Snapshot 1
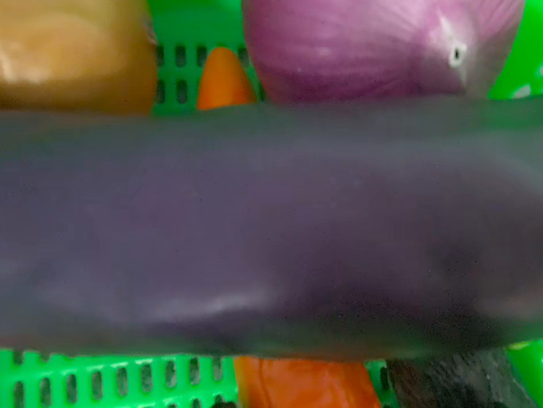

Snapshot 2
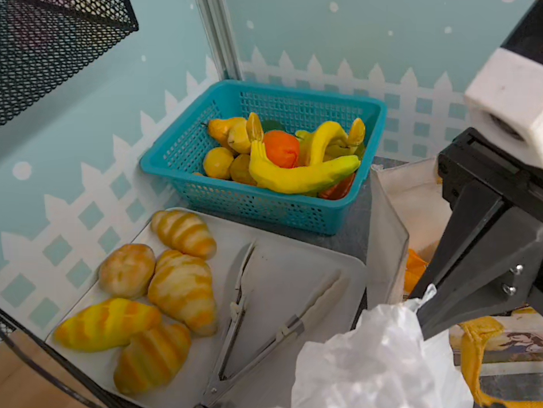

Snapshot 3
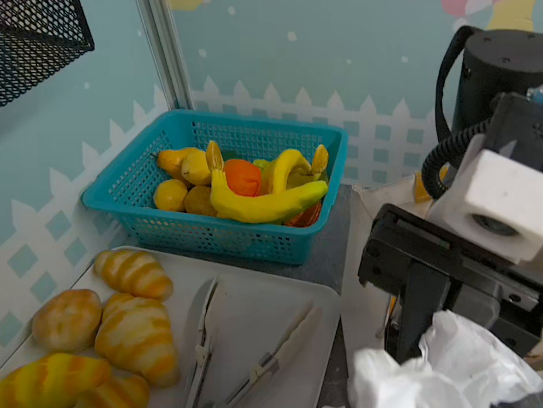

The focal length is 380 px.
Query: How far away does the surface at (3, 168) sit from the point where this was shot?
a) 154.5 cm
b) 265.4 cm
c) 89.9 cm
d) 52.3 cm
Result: d
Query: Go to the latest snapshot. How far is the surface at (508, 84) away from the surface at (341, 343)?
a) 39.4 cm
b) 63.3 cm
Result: a
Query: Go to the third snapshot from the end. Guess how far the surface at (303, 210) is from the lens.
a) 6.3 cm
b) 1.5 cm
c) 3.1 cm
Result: a
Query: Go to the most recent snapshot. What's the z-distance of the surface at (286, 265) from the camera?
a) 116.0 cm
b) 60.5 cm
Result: b
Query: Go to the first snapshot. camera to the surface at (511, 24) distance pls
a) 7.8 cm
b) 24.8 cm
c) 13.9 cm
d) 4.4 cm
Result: a
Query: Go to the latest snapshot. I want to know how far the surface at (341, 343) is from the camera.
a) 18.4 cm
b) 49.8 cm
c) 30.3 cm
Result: b
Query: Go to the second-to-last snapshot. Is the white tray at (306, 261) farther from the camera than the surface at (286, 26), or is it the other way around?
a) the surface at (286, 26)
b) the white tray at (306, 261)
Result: a
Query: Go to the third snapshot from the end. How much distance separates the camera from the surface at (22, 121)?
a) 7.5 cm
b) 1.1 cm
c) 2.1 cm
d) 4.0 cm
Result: a
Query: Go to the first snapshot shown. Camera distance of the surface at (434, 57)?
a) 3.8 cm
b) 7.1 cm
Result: b
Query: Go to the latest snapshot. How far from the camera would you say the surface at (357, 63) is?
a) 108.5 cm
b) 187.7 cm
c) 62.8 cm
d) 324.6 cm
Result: c
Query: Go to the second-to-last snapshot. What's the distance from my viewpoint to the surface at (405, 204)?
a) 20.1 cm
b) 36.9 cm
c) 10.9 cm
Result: b
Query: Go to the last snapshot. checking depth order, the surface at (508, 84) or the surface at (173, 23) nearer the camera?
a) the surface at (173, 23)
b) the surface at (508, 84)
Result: b
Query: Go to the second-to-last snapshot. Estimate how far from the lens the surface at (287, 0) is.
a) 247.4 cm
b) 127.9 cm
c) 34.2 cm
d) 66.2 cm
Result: d
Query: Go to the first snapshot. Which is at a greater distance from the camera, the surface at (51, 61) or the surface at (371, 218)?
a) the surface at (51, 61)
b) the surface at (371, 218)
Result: a
